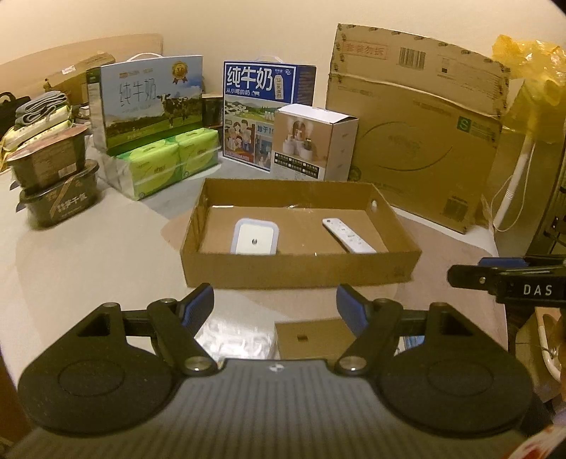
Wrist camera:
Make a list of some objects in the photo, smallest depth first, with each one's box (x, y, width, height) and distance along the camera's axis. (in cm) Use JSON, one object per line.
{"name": "clear plastic package", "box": [195, 317, 81, 45], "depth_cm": 25.1}
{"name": "brown cardboard piece", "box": [275, 318, 80, 48], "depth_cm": 25.2}
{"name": "open cardboard box", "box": [181, 178, 240, 110], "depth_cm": 31.1}
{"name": "white square device", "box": [231, 218, 48, 37], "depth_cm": 36.6}
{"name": "black plastic food container", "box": [19, 160, 80, 66], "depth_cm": 41.4}
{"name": "white remote control", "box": [323, 218, 53, 36], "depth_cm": 41.7}
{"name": "large cardboard box", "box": [326, 25, 182, 208], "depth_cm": 42.2}
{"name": "blue milk carton box", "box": [86, 55, 116, 101], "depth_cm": 45.4}
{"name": "large cardboard box", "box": [271, 104, 87, 77], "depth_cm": 46.9}
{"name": "green tissue pack", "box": [97, 128, 123, 72], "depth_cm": 47.2}
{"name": "blue milk carton box", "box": [223, 61, 93, 111], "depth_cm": 57.0}

